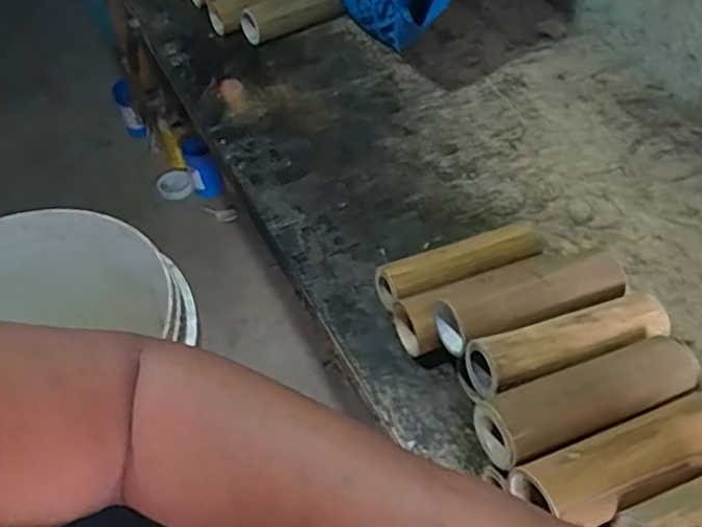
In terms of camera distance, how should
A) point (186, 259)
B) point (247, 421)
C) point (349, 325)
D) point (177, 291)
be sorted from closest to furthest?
point (247, 421) → point (349, 325) → point (177, 291) → point (186, 259)

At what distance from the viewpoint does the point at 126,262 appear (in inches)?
32.10

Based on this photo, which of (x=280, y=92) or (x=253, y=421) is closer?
(x=253, y=421)

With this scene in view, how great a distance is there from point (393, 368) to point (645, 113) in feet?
1.967

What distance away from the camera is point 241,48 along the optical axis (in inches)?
41.30

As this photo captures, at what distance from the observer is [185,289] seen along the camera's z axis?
816 millimetres

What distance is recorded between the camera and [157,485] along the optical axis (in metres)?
0.312

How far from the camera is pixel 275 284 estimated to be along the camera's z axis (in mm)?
1362

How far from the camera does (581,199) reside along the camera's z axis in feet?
2.738

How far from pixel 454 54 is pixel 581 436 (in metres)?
0.724

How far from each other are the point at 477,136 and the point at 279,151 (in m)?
0.280

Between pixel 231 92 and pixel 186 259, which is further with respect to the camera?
pixel 186 259

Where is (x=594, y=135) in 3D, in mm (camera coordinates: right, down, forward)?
(347, -182, 928)

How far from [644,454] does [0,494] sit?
42.8cm

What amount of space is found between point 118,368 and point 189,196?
1.322 m

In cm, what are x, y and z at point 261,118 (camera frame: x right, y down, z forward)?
(-12.9, -20.9, 92.0)

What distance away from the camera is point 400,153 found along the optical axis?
0.877 meters

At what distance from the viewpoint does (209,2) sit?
1064 mm

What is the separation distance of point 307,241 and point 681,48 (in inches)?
26.68

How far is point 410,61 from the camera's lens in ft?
3.348

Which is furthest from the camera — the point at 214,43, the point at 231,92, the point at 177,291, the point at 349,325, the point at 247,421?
the point at 214,43

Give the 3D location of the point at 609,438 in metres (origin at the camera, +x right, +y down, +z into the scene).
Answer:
(0.199, 0.135, 0.502)

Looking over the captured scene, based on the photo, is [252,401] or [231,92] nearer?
[252,401]
